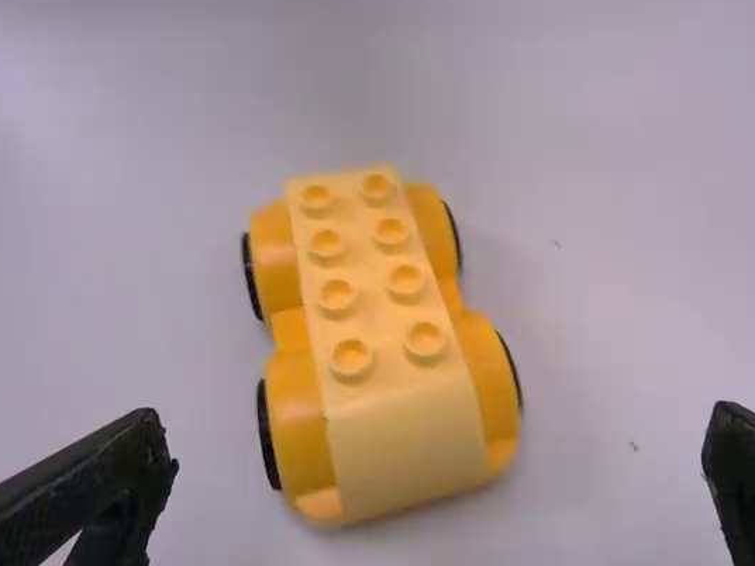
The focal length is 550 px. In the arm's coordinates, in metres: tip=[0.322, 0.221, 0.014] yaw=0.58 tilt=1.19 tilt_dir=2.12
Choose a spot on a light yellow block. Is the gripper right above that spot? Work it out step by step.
Light yellow block: pixel (395, 379)
Where the gripper would land: (425, 501)
Error right in the image: about -0.008 m
Error up in the image: about 0.020 m
Image right, in the arm's axes = (cos(yaw), sin(yaw)) = (cos(0.58), sin(0.58)) = (0.836, 0.548)
Image up, in the arm's axes = (-sin(yaw), cos(yaw)) = (-0.548, 0.836)
Move = error right * image right + error up * image up = -0.008 * (0.836, 0.548) + 0.020 * (-0.548, 0.836) = (-0.018, 0.012) m
Goal = tip + move = (0.322, 0.221) + (-0.018, 0.012) = (0.304, 0.233) m
Distance to move = sqrt((-0.018)^2 + 0.012^2) = 0.022 m
Lined up (within 0.02 m)? 0.022 >= 0.02, so no
